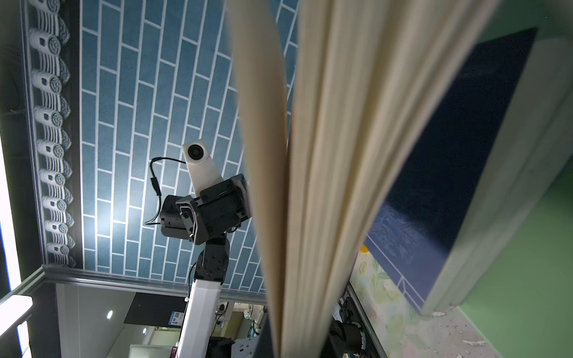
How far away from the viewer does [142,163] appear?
0.576 m

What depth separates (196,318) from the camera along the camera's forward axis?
370 millimetres

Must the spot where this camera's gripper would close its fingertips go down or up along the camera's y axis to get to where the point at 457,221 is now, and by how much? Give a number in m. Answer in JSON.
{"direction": "up", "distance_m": 0.035}

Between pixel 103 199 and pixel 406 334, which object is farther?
pixel 103 199

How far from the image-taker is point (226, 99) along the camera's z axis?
1.804 feet

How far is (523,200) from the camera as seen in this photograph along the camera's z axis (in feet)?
0.322

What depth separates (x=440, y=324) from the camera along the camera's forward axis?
37.5cm

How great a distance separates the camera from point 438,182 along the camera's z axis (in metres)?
0.112

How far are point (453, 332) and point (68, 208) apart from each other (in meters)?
0.984

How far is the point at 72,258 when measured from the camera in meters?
0.655

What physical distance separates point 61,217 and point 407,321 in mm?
965

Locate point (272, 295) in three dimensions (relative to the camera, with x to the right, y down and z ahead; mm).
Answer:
(-6, 32, 63)

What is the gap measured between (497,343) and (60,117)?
32.56 inches

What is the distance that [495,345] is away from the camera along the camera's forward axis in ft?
0.337

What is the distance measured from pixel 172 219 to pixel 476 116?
1.249 feet

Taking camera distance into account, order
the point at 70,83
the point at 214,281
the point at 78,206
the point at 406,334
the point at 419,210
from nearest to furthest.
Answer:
1. the point at 419,210
2. the point at 214,281
3. the point at 406,334
4. the point at 70,83
5. the point at 78,206

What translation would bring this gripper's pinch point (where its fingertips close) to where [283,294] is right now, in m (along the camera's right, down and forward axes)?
(-0.001, -0.019, -0.030)

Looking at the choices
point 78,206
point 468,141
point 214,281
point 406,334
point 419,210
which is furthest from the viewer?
point 78,206

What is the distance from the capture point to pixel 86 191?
0.581 metres

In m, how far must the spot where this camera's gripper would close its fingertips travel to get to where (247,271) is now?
0.761

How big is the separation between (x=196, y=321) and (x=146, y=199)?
0.414m

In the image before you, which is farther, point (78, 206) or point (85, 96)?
point (78, 206)

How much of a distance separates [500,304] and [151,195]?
741 millimetres

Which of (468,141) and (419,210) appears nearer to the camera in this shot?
(468,141)

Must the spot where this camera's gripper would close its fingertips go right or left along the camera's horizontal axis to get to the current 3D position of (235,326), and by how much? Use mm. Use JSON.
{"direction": "left", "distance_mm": 19}

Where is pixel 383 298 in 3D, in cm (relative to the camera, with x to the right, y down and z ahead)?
(23.0, 25.9, 50.5)

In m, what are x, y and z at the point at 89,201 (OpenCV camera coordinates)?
(-0.593, 0.038, 0.594)
